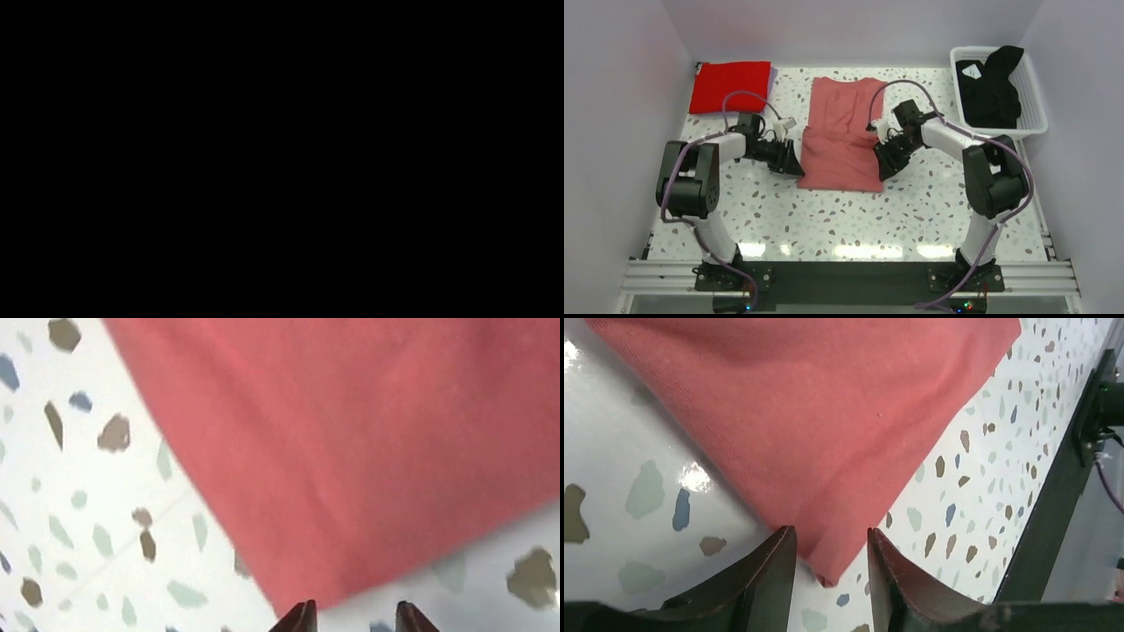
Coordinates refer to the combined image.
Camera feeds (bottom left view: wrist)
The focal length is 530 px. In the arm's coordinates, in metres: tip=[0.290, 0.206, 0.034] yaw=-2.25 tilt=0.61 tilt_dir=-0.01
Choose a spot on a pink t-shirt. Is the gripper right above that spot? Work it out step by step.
Pink t-shirt: at (429, 385)
Going straight down, the gripper lands at: (378, 588)
Gap right in the picture ≈ 0.014 m
Gap up in the picture ≈ 0.062 m
Picture right, in the arm's axes = (cos(yaw), sin(yaw)) = (cos(-2.25), sin(-2.25)) = (-0.628, -0.778)
Picture up, in the arm's axes = (-sin(yaw), cos(yaw)) = (0.778, -0.628)
Move = gap right × picture right + gap up × picture up = 0.014 × (-0.628, -0.778) + 0.062 × (0.778, -0.628) = (0.039, -0.050) m
Target = tip + move = (0.290, 0.206) + (0.039, -0.050) = (0.329, 0.156) m
Distance to move = √(0.039² + (-0.050)²) = 0.063 m
Lined up (within 0.02 m)? 0.063 ≥ 0.02, so no
